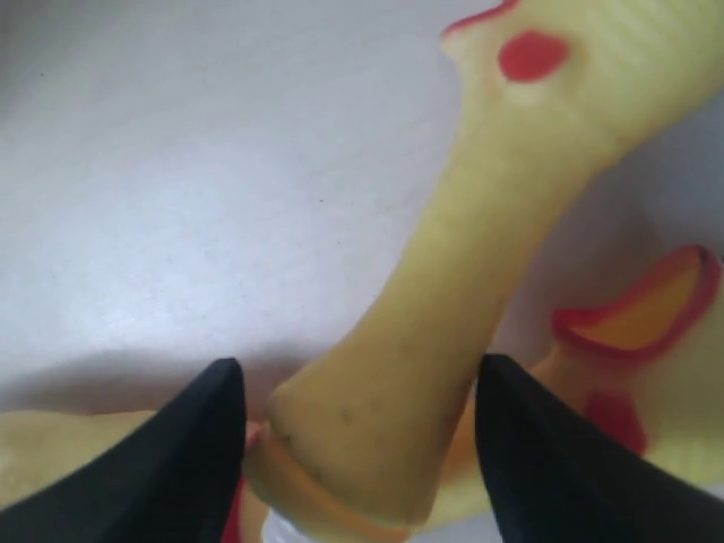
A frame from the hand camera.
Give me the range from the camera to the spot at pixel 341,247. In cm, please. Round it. Depth: 17 cm.
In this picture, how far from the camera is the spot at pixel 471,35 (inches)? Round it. That's 5 in.
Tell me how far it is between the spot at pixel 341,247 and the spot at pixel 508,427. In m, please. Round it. Best guess: 0.09 m.
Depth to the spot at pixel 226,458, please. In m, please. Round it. About 0.10 m from the camera.
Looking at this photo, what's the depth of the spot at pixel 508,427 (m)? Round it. Depth: 0.10 m.
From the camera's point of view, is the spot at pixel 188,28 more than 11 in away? No
